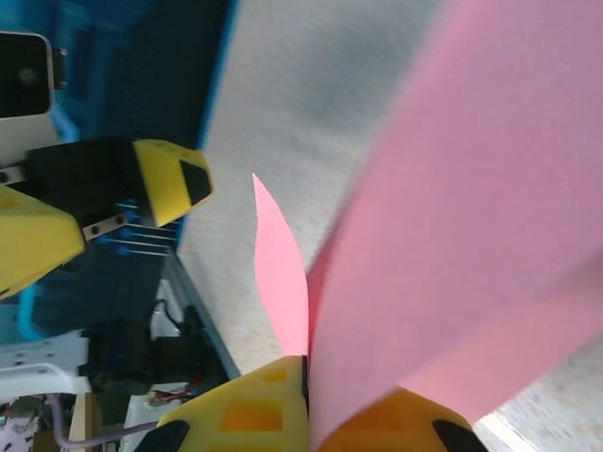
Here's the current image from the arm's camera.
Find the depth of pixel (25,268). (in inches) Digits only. 6.0
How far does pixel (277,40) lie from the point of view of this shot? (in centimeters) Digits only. 49.7
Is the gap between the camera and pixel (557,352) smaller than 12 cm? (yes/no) no
